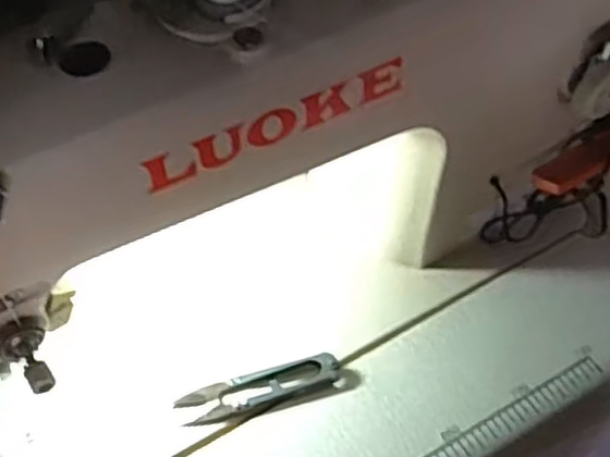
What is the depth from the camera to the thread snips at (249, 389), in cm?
46.6
